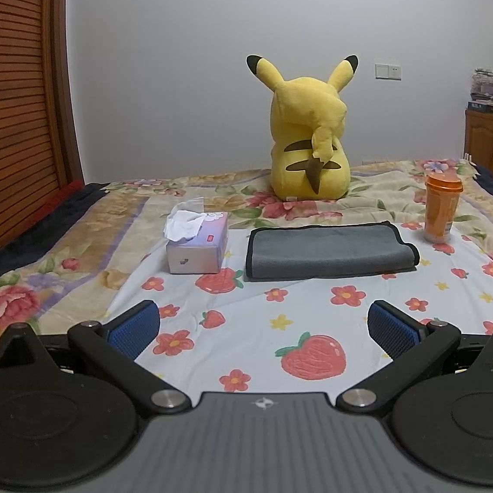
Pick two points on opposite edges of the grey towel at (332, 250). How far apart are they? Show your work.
Actual size ≈ 29.8 cm
Endpoints: (247, 255), (415, 247)
Apparent size = sqrt((415 - 247)^2 + (255 - 247)^2) = 168 px
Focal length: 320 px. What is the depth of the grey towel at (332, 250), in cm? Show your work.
Distance = focal length * actual size / apparent size = 320 * 29.8 / 168 = 56.8 cm
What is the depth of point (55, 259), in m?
0.570
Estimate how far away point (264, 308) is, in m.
0.452
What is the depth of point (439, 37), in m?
1.571
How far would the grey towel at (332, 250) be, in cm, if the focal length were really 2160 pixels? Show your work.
Distance = focal length * actual size / apparent size = 2160 * 29.8 / 168 = 383.1 cm
